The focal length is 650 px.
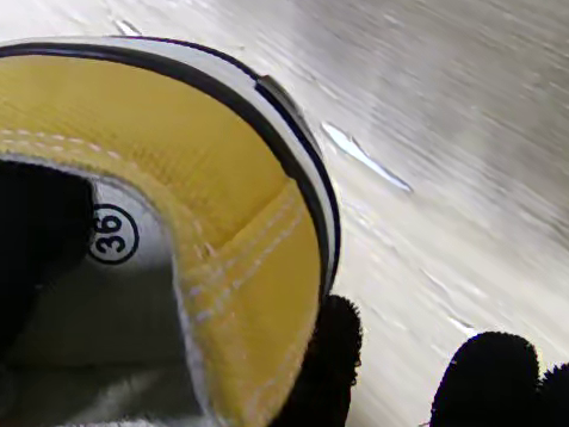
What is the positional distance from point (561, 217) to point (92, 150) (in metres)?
0.129

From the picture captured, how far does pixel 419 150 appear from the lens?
0.194 metres

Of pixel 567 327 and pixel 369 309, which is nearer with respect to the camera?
pixel 567 327

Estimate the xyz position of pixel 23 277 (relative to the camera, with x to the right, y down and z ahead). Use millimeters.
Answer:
(-31, 8, 74)

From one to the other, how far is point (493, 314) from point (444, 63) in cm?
7.6

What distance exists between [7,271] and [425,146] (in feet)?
0.466

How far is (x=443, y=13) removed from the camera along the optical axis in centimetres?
16.7

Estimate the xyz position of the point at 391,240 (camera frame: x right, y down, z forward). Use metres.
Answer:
(0.034, 0.009, 0.222)

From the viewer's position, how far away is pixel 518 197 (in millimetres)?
176

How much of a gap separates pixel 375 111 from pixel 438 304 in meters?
0.066

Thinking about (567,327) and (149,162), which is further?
(567,327)

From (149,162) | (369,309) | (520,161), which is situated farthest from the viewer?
(369,309)

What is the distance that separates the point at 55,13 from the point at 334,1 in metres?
0.226

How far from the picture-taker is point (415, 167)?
198 mm

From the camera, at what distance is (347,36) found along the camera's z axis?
19.6 cm

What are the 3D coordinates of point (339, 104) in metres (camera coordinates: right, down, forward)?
(0.016, -0.035, 0.212)

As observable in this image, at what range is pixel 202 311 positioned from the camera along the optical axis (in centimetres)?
7.9

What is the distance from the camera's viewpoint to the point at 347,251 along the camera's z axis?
244mm

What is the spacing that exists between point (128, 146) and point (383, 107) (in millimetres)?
130

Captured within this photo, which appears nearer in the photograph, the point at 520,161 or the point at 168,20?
the point at 520,161

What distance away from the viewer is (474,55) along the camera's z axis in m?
0.166

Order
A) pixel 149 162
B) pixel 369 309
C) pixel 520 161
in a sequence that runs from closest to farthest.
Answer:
pixel 149 162
pixel 520 161
pixel 369 309

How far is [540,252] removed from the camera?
0.584ft
